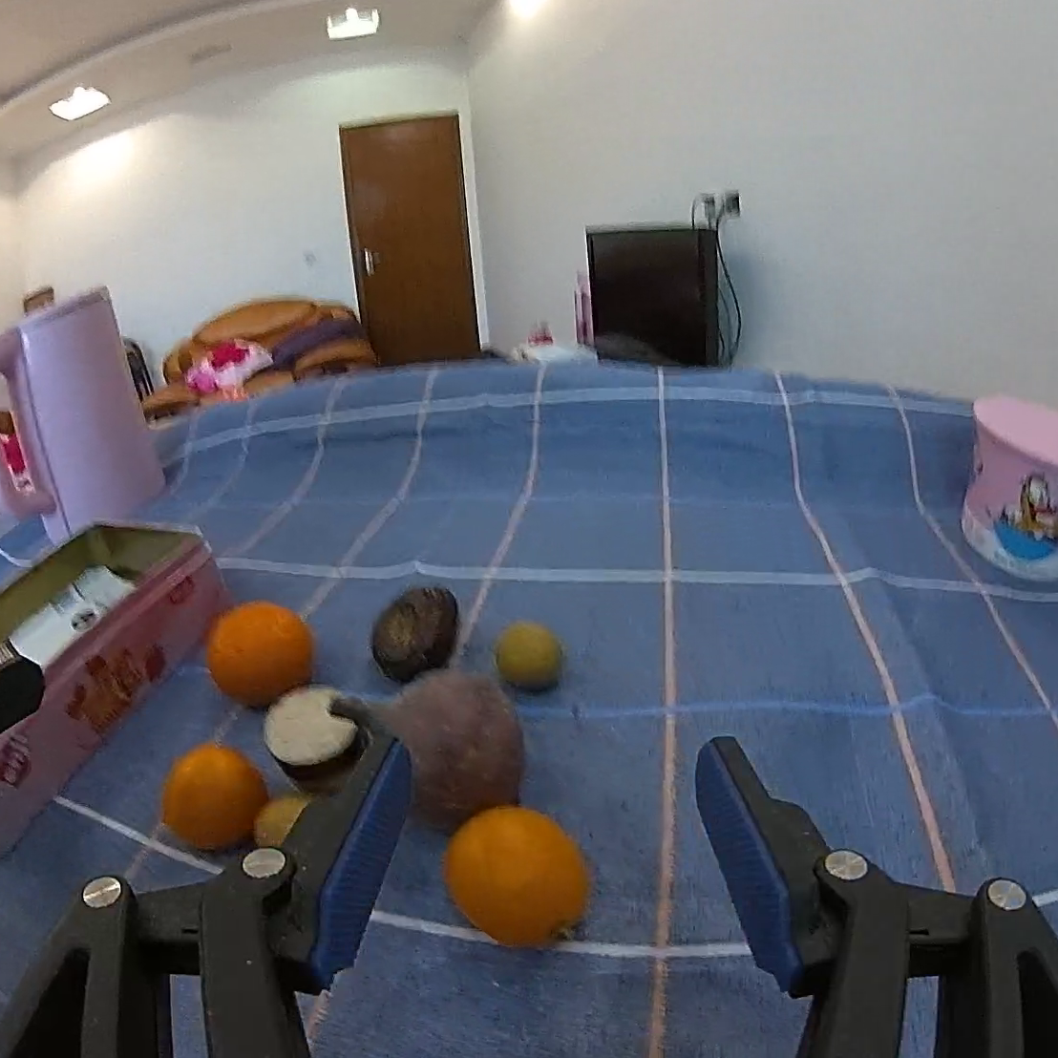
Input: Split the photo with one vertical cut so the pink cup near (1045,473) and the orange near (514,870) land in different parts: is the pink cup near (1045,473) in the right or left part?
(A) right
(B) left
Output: (A)
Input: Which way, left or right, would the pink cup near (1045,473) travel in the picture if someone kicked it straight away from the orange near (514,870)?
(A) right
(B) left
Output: (A)
